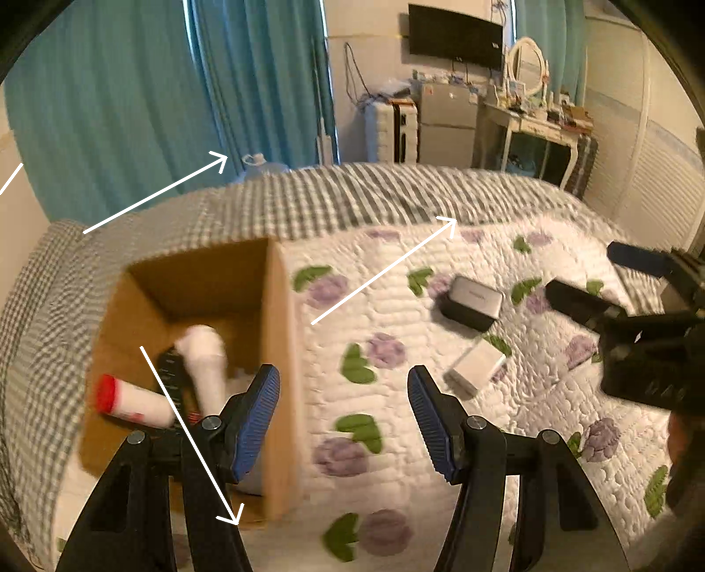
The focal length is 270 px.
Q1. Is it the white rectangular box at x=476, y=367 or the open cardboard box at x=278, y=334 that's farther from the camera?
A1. the white rectangular box

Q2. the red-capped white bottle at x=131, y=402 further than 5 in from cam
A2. yep

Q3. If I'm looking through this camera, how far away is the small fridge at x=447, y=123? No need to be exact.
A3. 54 in

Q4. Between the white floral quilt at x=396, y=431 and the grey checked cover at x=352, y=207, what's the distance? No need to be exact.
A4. 12 in

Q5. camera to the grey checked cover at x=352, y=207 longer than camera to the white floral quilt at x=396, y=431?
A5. yep

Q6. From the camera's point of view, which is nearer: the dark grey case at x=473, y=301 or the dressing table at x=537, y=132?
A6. the dark grey case

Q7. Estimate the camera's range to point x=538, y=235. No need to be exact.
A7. 13 in

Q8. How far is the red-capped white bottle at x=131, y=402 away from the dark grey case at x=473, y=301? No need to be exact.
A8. 14 in

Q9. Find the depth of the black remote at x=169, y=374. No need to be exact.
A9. 9 in

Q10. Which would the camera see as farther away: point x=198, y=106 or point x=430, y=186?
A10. point x=198, y=106

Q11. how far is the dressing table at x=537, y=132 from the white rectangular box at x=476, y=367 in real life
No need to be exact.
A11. 78 in

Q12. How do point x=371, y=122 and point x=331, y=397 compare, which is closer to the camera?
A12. point x=331, y=397

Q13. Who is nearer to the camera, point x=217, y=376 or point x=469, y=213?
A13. point x=217, y=376

